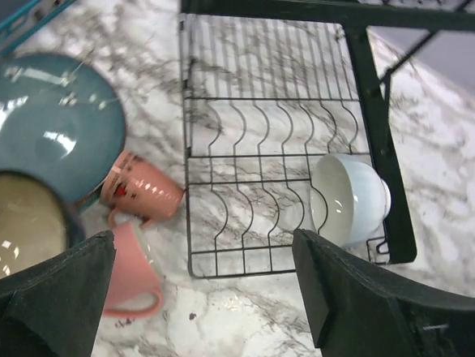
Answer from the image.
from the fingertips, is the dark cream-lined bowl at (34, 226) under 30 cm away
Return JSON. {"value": true}
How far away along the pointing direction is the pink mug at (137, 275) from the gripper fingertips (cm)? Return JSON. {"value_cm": 7.1}
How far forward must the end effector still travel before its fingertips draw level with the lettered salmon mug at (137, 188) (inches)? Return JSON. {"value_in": 6.5}
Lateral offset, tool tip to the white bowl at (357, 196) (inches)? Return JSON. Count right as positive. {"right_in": 6.2}
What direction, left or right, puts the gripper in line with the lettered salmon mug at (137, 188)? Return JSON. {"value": "left"}
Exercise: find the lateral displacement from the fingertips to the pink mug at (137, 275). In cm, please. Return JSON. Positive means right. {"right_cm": -7.8}
